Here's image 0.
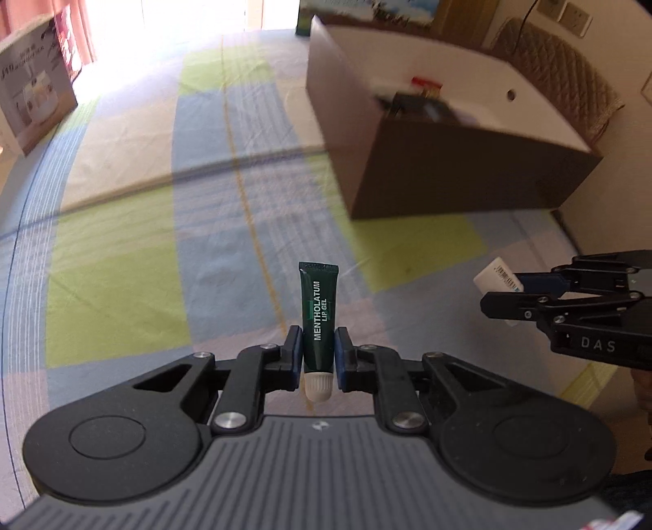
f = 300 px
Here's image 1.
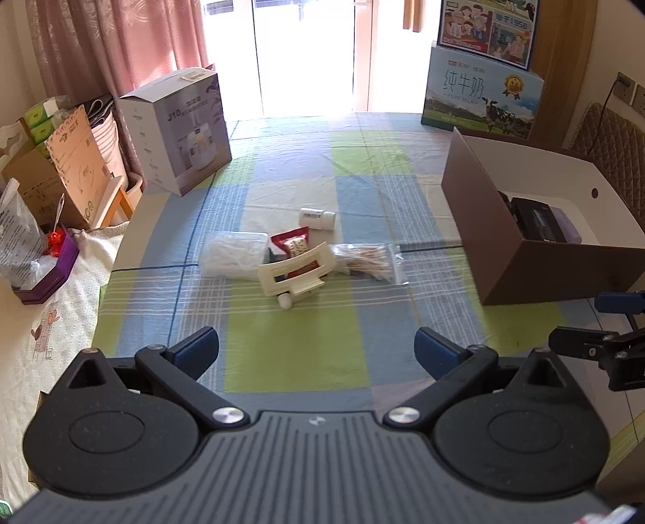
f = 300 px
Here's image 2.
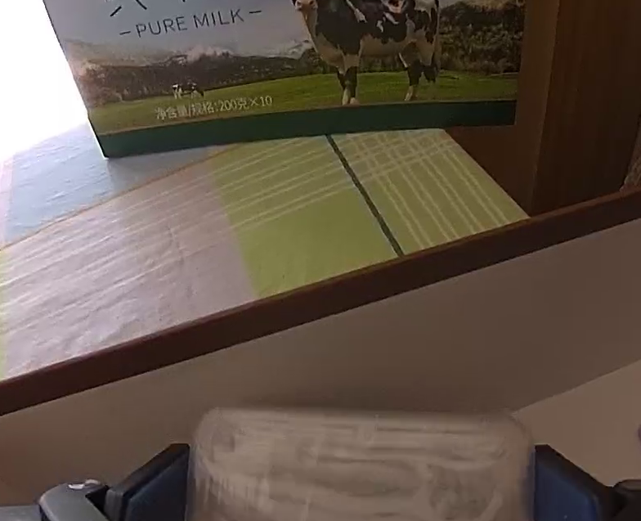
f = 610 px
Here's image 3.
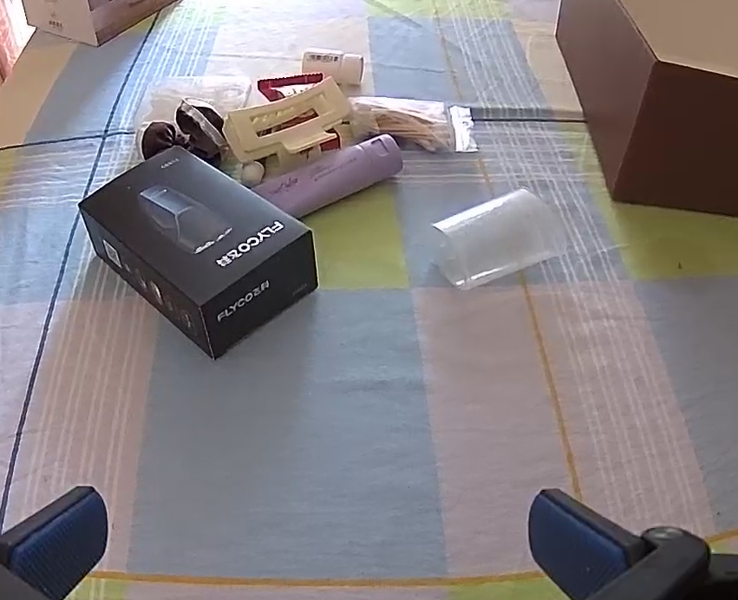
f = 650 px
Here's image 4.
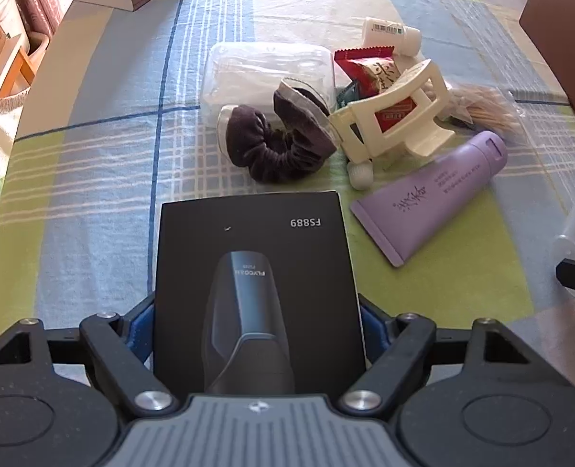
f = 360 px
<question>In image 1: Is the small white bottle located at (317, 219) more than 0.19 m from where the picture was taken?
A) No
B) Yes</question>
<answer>B) Yes</answer>
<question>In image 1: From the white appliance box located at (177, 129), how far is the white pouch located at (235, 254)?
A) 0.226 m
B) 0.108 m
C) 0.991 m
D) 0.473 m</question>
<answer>A) 0.226 m</answer>
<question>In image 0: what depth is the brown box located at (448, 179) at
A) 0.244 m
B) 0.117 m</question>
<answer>A) 0.244 m</answer>
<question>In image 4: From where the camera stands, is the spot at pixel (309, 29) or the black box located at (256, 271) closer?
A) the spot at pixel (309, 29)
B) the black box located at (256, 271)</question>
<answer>B) the black box located at (256, 271)</answer>
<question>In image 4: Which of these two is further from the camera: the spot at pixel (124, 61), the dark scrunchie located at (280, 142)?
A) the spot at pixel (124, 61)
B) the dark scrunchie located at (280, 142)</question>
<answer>A) the spot at pixel (124, 61)</answer>
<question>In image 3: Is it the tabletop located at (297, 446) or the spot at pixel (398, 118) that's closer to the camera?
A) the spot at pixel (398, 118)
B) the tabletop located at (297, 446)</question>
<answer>B) the tabletop located at (297, 446)</answer>
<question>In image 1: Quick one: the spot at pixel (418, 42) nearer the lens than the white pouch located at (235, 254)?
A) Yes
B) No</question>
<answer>B) No</answer>
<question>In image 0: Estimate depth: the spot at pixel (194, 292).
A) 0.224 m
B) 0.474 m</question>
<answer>A) 0.224 m</answer>
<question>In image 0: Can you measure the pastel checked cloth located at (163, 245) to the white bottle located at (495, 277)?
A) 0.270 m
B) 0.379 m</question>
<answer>A) 0.270 m</answer>
